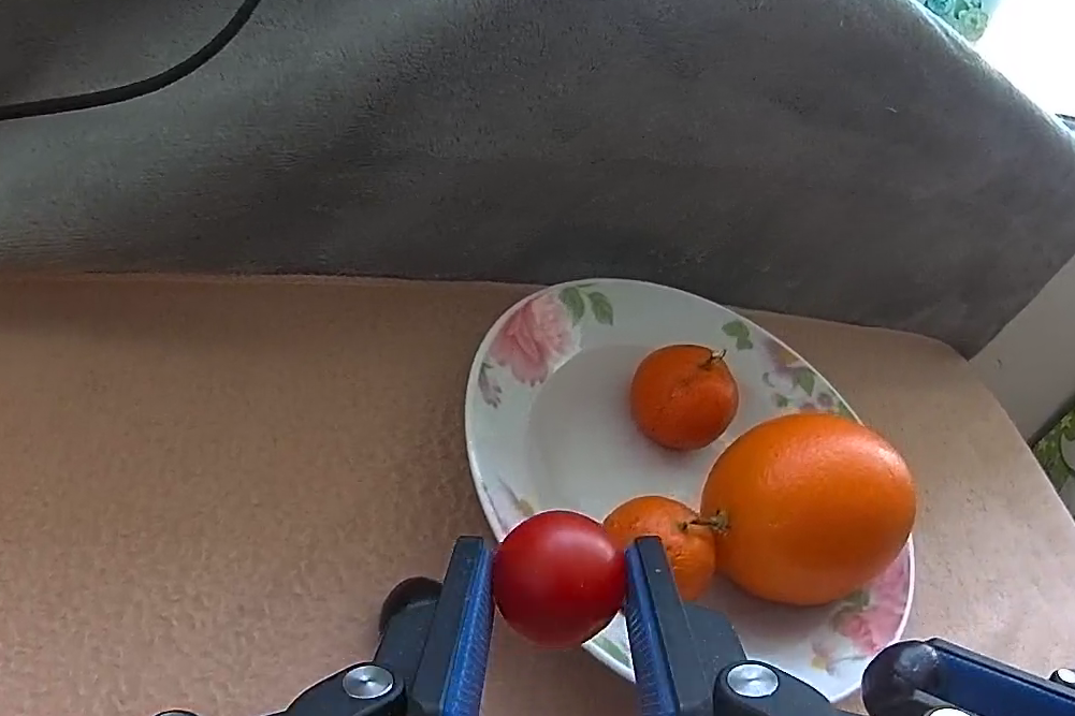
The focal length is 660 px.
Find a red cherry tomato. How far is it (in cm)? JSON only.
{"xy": [557, 581], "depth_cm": 11.1}
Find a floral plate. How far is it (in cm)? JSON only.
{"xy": [551, 435], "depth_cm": 22.3}
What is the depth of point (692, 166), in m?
0.239
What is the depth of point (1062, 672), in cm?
12.6
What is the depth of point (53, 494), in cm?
14.9
